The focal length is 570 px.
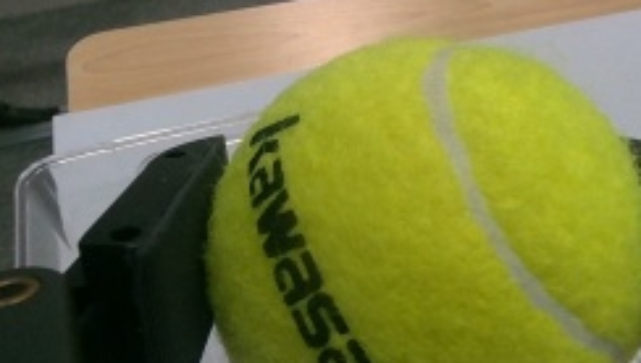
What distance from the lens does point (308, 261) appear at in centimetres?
7.7

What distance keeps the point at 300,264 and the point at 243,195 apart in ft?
0.051

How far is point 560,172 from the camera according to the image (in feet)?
0.237

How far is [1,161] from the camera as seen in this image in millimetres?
1279

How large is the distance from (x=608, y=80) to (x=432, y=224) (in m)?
0.314

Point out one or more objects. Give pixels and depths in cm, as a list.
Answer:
- tennis ball (434, 259): 7.0 cm

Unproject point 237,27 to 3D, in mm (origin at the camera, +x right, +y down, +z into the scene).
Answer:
(-55, -105, 411)

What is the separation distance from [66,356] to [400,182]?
0.143 ft

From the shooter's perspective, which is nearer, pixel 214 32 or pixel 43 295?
pixel 43 295

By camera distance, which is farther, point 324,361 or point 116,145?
point 116,145

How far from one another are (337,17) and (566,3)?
0.567ft

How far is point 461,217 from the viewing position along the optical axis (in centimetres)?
7.0

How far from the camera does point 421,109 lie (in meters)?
0.076

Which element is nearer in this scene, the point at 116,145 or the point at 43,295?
the point at 43,295

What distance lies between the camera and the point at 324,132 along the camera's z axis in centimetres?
8.0

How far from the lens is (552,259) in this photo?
6.9cm

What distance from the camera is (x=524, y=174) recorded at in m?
0.071

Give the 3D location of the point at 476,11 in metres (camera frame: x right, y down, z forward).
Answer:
(0.115, -0.124, 0.418)
